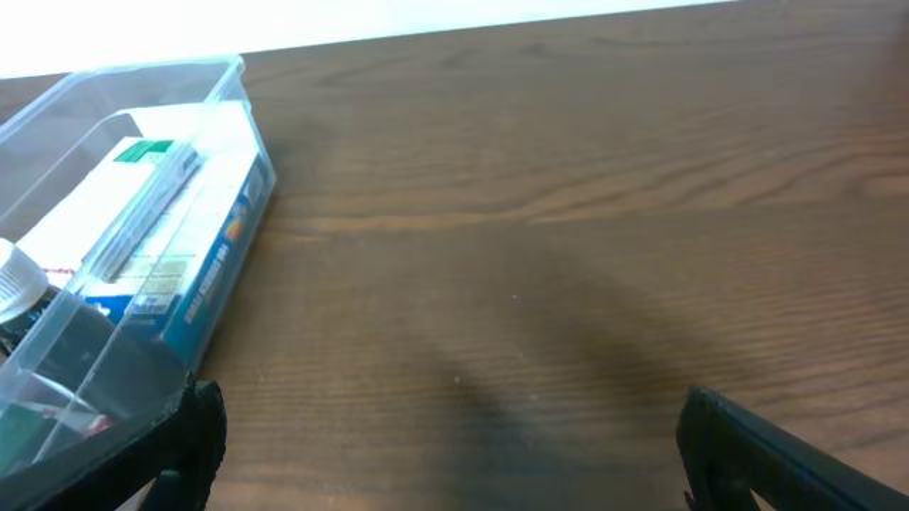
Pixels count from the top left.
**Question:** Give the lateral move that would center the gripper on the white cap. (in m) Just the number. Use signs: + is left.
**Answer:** +0.161

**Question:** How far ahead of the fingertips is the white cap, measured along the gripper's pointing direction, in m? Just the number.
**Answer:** 0.079

